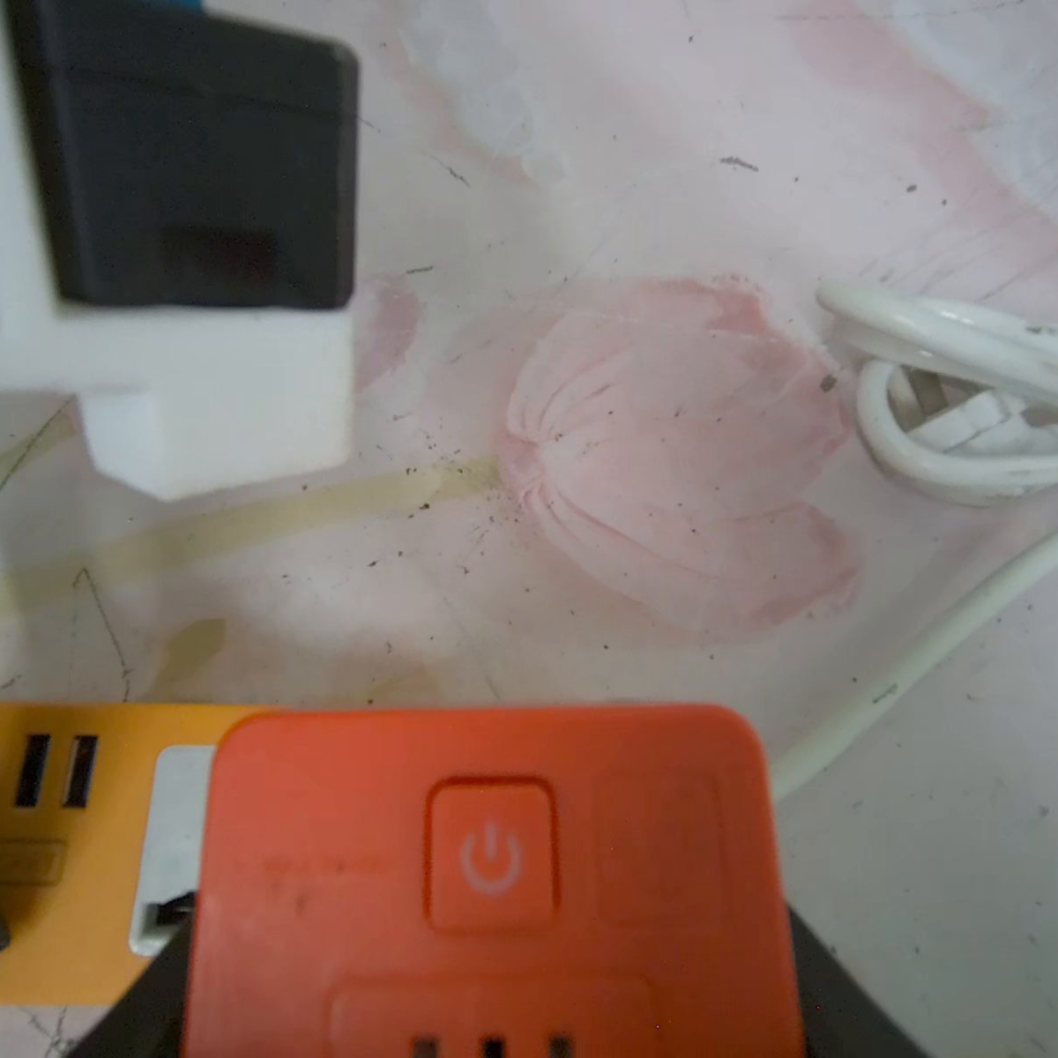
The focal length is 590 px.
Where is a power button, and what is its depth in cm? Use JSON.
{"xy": [488, 871], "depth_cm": 5.7}
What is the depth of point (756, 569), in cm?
16.6
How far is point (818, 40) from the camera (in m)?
0.222
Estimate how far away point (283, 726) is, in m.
0.061
